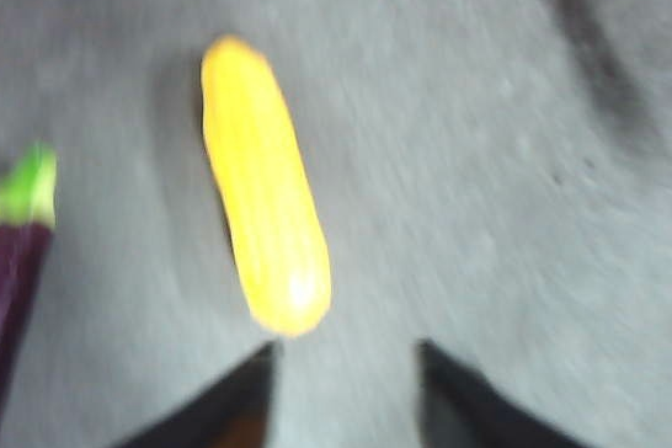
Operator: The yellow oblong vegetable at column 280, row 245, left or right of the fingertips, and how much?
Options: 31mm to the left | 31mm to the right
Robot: 31mm to the left
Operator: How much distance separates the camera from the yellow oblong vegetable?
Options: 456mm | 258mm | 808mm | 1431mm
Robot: 258mm
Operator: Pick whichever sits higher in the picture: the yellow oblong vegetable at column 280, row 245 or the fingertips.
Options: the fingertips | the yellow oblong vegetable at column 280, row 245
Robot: the yellow oblong vegetable at column 280, row 245
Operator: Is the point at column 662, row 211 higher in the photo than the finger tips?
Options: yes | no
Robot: yes
